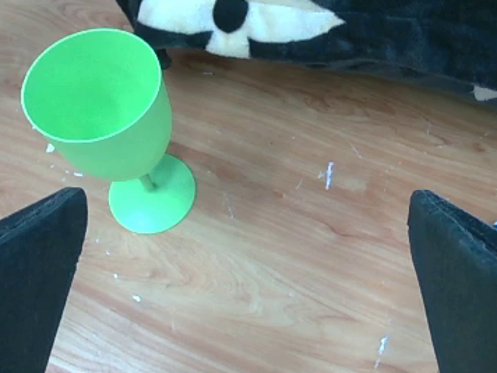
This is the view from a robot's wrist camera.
I'm curious how wide the green cup is.
(A) 7.7 centimetres (B) 11.7 centimetres (C) 5.1 centimetres (D) 17.9 centimetres
(A)
Depth reading at the green cup?
(A) 233.3 centimetres (B) 36.9 centimetres (C) 68.2 centimetres (D) 126.2 centimetres
(B)
